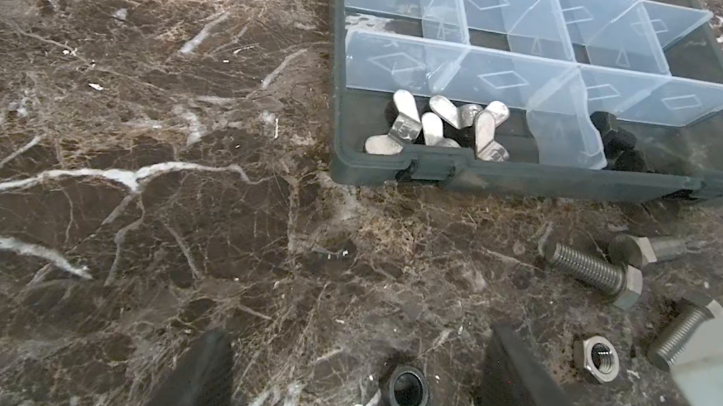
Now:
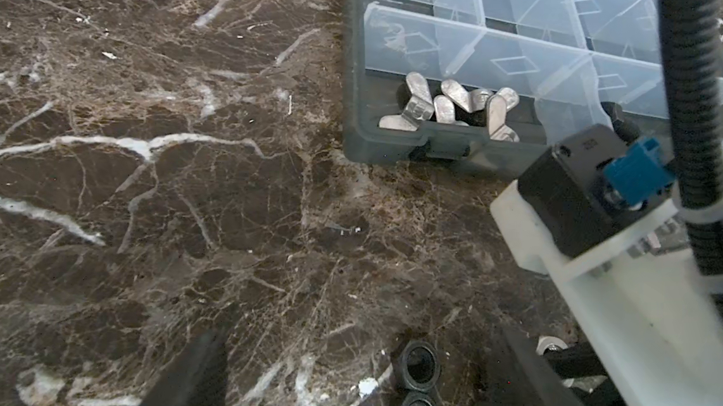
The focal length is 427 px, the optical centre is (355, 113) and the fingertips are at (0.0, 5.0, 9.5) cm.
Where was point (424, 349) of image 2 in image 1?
[412, 375]
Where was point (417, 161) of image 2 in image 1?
[404, 182]
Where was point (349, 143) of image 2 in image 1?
[334, 166]
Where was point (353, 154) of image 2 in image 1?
[339, 177]
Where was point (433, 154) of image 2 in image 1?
[418, 176]
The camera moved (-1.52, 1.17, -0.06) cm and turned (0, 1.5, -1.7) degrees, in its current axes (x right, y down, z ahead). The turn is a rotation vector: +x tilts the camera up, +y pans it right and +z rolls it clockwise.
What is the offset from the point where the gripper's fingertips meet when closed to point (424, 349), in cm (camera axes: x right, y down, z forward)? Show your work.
Same point in image 1: (412, 375)
Lens distortion: small
Corrected for the turn = (412, 375) rotated by (0, -1.5, 1.7) degrees = (393, 376)
Shift in x = 393 − 424 = -31 px
Pixels from centre = 393 − 355 = 38 px
Depth = (focal length × move right − pixels from centre × move ahead) / shift = (427 × (-1.52) − 38 × (-0.06)) / (-31) = (-649.04 − (-2.28)) / (-31) = -646.76 / (-31) = 20.9 cm
Right of the camera ≈ 3.4 cm
Down from the camera ≈ 10.9 cm
From the fingertips = (right, down, depth) − fingertips = (3.4, 10.9, 20.9) − (0.0, 5.0, 9.5) = (3.4, 5.9, 11.4) cm
Is that point where the fingertips would close? no
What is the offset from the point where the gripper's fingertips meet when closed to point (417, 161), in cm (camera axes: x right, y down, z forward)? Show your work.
Same point in image 1: (404, 182)
Lens distortion: small
Corrected for the turn = (404, 182) rotated by (0, -1.5, 1.7) degrees = (391, 183)
Shift in x = 391 − 417 = -26 px
Pixels from centre = 391 − 355 = 36 px
Depth = (focal length × move right − pixels from centre × move ahead) / shift = (427 × (-1.52) − 36 × (-0.06)) / (-26) = (-649.04 − (-2.16)) / (-26) = -646.88 / (-26) = 24.9 cm
Right of the camera ≈ 3.6 cm
Down from the camera ≈ 2.6 cm
From the fingertips = (right, down, depth) − fingertips = (3.6, 2.6, 24.9) − (0.0, 5.0, 9.5) = (3.6, -2.4, 15.4) cm
Is that point where the fingertips would close? no
